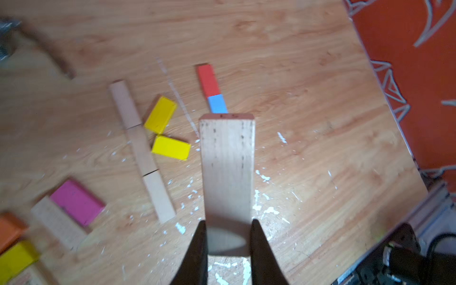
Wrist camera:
To bring the magenta block at column 75, row 200 to the horizontal middle of the image, push it to the right.
To get to the spot where the magenta block at column 75, row 200 is, the red block at column 205, row 70 should go, by the camera's axes, 17.1 centimeters to the left, 20.7 centimeters down and 8.8 centimeters back.
The magenta block at column 75, row 200 reaches the blue block at column 217, row 106 after moving, by the camera's directions, 19.6 centimeters to the right, 14.0 centimeters up and 7.9 centimeters forward.
